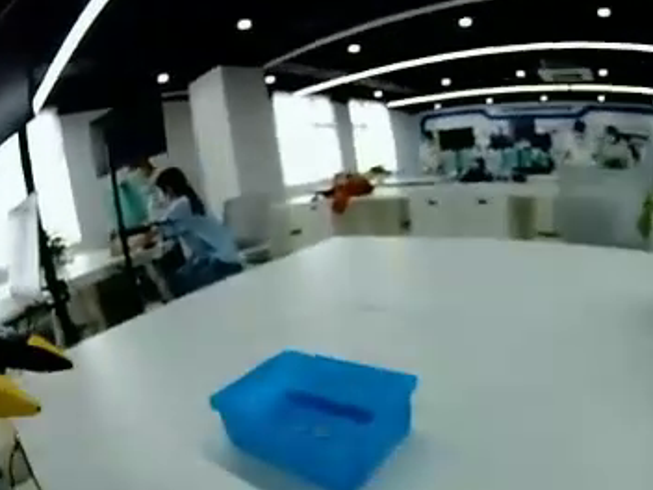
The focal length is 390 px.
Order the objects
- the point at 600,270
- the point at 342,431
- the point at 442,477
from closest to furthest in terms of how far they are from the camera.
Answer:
the point at 442,477, the point at 342,431, the point at 600,270

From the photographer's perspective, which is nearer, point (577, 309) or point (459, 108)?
point (577, 309)

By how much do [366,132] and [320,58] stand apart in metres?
1.521

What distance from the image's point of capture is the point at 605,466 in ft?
0.746

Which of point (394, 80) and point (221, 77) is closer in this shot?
point (221, 77)

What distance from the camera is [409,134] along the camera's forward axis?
5981mm

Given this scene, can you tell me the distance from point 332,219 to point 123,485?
314.7 cm

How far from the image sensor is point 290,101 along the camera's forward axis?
5534mm

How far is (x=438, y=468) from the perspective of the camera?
279mm

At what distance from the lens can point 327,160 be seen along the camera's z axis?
19.960 ft

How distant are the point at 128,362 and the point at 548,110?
18.819 feet

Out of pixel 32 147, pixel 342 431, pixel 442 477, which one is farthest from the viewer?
pixel 32 147

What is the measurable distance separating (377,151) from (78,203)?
14.034 feet

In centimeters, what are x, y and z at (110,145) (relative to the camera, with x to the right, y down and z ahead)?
(-106.1, -53.9, 171.3)

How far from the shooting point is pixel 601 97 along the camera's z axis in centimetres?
429.7

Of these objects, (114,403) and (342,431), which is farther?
(114,403)

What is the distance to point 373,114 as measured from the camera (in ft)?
19.489

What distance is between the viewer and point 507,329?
1.687 feet

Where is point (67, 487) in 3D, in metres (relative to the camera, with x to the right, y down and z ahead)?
(-0.272, 0.236, 0.282)

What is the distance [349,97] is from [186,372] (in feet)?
19.327

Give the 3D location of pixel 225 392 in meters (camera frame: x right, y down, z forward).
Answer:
(-0.101, 0.144, 0.359)

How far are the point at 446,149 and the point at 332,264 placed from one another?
5.034 m

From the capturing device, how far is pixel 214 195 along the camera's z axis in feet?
13.881
